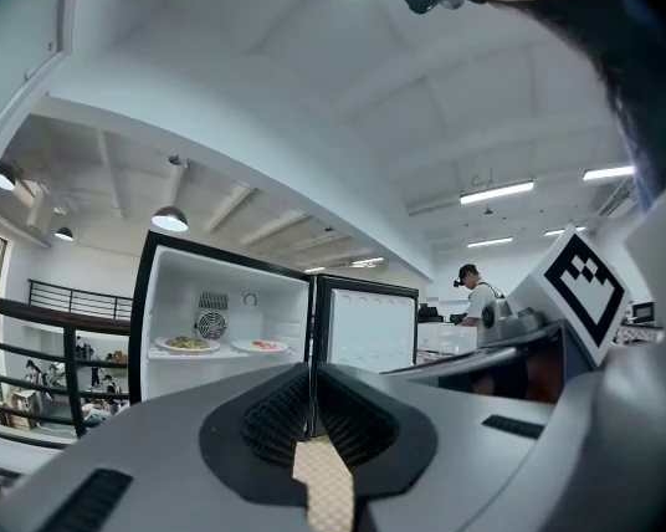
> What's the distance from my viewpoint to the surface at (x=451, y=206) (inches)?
157.4 inches
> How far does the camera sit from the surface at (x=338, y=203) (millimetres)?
2152 millimetres
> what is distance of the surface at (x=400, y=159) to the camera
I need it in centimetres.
302.9 centimetres
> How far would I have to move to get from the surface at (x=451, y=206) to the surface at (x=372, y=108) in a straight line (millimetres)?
2961 millimetres
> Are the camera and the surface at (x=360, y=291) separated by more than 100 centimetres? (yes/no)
No
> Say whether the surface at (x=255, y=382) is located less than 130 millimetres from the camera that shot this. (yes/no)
Yes
